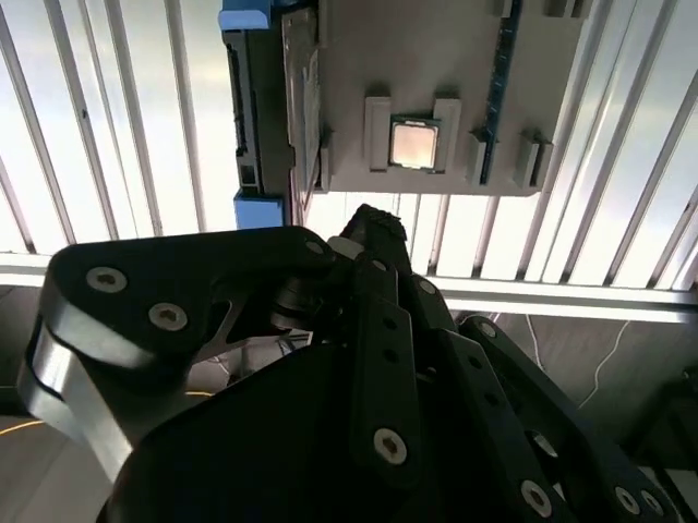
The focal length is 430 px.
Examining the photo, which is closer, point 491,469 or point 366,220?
point 491,469

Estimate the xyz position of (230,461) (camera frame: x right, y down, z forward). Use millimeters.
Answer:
(-16, 28, 59)

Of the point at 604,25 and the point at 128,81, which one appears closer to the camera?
the point at 604,25

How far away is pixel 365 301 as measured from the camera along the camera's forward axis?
0.097 meters

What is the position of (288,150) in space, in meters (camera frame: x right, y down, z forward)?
(-0.023, -0.043, 0.173)

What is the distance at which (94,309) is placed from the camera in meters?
0.067

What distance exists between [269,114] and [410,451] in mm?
137

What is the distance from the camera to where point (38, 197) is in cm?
35.9

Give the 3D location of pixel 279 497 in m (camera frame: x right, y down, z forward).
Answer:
(-0.009, 0.032, 0.058)

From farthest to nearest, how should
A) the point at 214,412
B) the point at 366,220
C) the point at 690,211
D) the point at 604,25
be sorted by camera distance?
the point at 690,211, the point at 604,25, the point at 366,220, the point at 214,412

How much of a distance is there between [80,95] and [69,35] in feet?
0.133

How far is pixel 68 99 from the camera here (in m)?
0.316

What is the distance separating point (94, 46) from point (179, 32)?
62 mm

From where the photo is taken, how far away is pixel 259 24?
141 millimetres

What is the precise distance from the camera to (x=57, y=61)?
302 millimetres

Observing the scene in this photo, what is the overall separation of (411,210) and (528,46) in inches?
5.54

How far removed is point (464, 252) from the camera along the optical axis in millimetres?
375

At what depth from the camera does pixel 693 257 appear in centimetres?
37.0

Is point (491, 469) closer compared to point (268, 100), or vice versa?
point (491, 469)

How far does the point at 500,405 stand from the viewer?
83 millimetres

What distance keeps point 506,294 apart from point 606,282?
90 mm

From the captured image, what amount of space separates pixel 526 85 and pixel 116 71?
28.7cm

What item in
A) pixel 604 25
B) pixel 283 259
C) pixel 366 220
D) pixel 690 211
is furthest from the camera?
pixel 690 211
